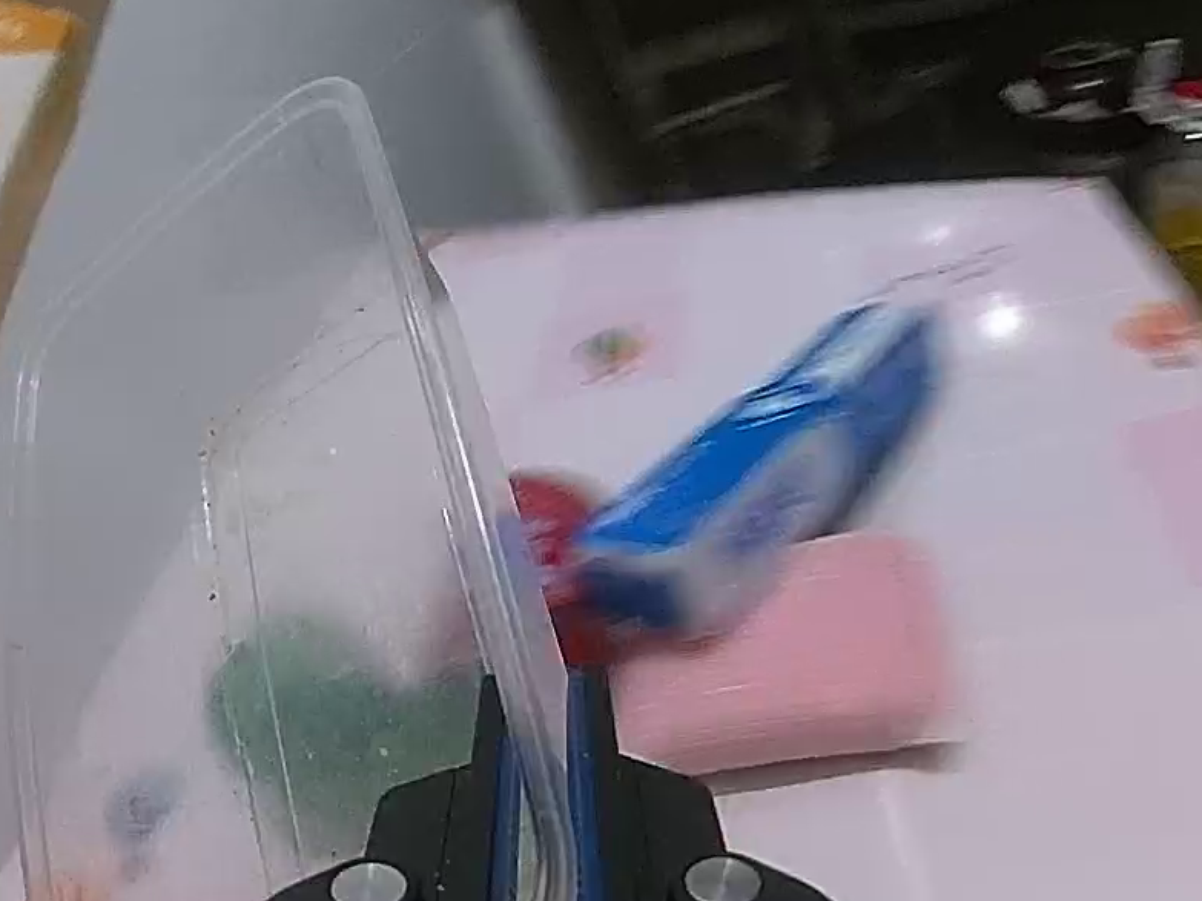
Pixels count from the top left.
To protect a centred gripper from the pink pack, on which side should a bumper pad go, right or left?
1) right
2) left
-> 1
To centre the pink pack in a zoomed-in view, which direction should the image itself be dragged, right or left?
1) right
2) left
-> 2
